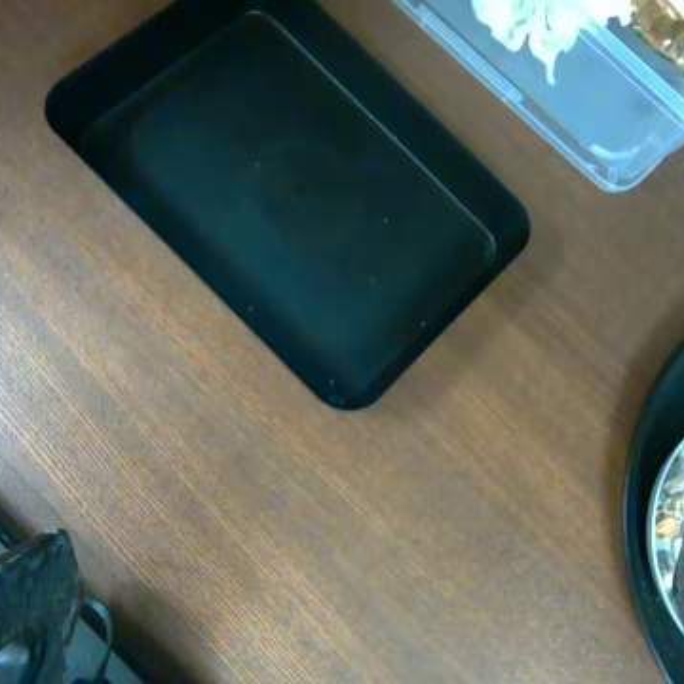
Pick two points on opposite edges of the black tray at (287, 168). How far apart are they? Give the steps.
Physical size: about 19.1 cm
Edges: (191, 267), (386, 72)
Size in pixels = sqrt((386 - 191)^2 + (267 - 72)^2) = 276 px
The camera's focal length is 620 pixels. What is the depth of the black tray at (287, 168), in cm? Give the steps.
Distance = focal length * physical size / size in pixels = 620 * 19.1 / 276 = 42.9 cm
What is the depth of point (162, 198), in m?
0.401
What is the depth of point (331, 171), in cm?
42.6
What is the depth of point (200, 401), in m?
0.381
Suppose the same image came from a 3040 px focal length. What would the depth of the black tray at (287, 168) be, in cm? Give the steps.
Distance = focal length * physical size / size in pixels = 3040 * 19.1 / 276 = 210.4 cm
